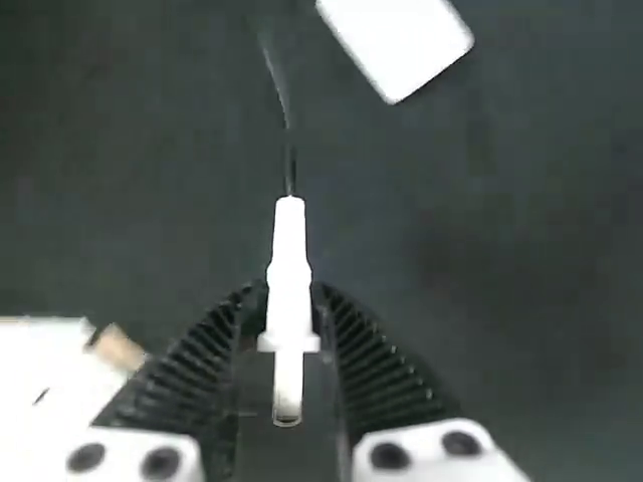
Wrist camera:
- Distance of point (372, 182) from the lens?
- Somewhere near 8.5 inches.
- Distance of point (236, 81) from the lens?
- Somewhere near 7.8 inches.
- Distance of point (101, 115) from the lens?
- Somewhere near 8.0 inches.
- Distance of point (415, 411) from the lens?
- Somewhere near 3.4 inches.
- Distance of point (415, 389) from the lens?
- Somewhere near 3.6 inches.
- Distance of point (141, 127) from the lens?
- Somewhere near 8.1 inches.
